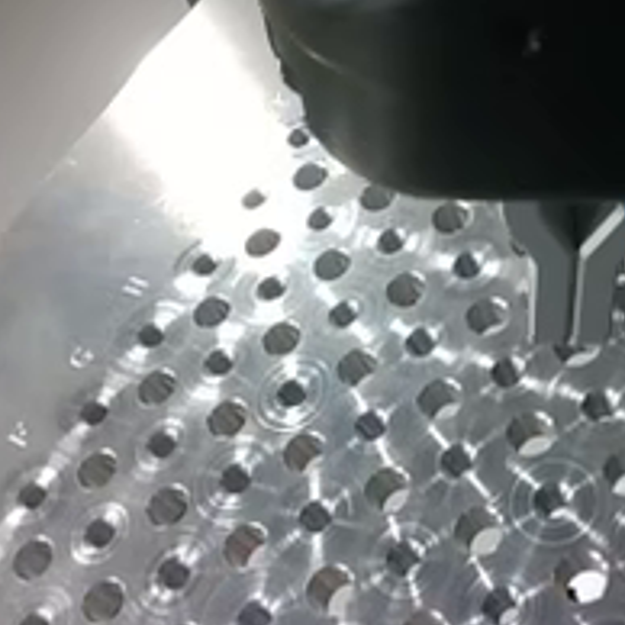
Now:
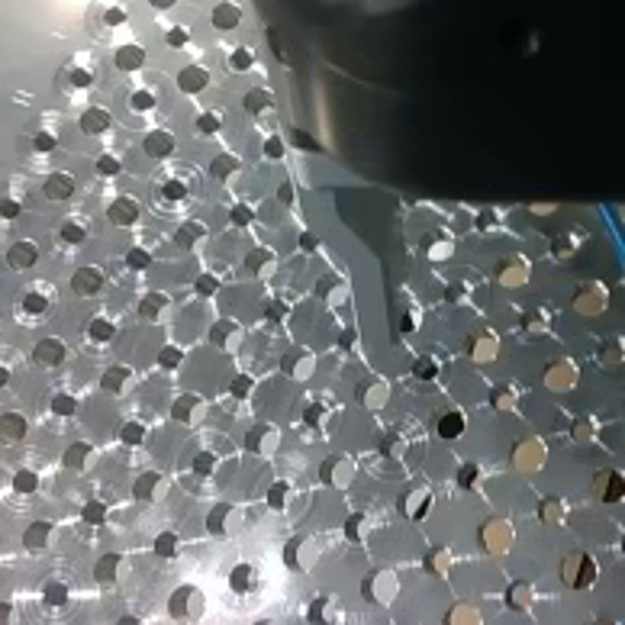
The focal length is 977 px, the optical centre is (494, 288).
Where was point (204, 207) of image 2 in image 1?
[325, 417]
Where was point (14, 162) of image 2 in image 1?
[111, 358]
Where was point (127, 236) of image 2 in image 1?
[226, 450]
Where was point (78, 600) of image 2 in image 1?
out of view
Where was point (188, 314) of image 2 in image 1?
[287, 557]
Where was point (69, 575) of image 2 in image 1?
out of view
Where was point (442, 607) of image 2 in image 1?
out of view
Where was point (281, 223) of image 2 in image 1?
[421, 440]
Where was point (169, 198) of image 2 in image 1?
[283, 404]
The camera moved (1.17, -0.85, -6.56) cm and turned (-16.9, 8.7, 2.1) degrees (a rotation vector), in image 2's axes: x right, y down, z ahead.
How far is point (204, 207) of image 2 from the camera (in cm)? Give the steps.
Same point in image 1: (325, 417)
Lens distortion: small
With the camera's turn undone = (325, 417) rotated by (16.9, -8.7, -2.1) degrees = (165, 135)
Disparity in y = 135 - 207 = -72 px
Pixels from centre = 135 - 288 = -153 px
Depth = (focal length · move down - pixels from centre · move ahead) / disparity = (977 · (-0.85) - (-153) · (-6.56)) / (-72) = (-830.45 - 1003.68) / (-72) = -1834.13 / (-72) = 25.5 cm
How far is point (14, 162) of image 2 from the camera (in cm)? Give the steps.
Same point in image 1: (111, 358)
Lens distortion: small
With the camera's turn undone = (111, 358) rotated by (16.9, -8.7, -2.1) degrees = (-86, 78)
Disparity in x = -86 - 14 = -100 px
Pixels from centre = -86 - 494 = -580 px
Depth = (focal length · move right - pixels from centre · move ahead) / disparity = (977 · 1.17 - (-580) · (-6.56)) / (-100) = (1143.09 - 3804.8) / (-100) = -2661.71 / (-100) = 26.6 cm
